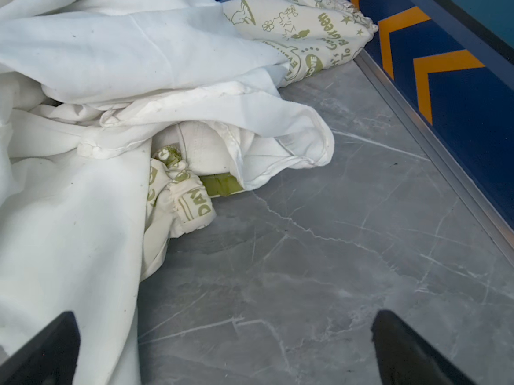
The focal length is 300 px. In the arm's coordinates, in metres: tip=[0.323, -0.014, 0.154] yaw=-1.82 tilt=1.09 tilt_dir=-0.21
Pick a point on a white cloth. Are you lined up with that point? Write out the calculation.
White cloth: at (87, 52)
Spot straight below the gripper: (237, 357)
Gap right in the picture ≈ -0.078 m
Gap up in the picture ≈ 0.133 m
Picture right, in the arm's axes = (cos(yaw), sin(yaw)) = (cos(-1.82), sin(-1.82)) = (-0.247, -0.969)
Picture up, in the arm's axes = (-sin(yaw), cos(yaw)) = (0.969, -0.247)
Move = gap right × picture right + gap up × picture up = -0.078 × (-0.247, -0.969) + 0.133 × (0.969, -0.247) = (0.148, 0.043) m
Target = tip + move = (0.323, -0.014) + (0.148, 0.043) = (0.471, 0.029) m
Length of the move = √(0.148² + 0.043²) = 0.154 m
Lined up (within 0.02 m)? 0.154 ≥ 0.02, so no
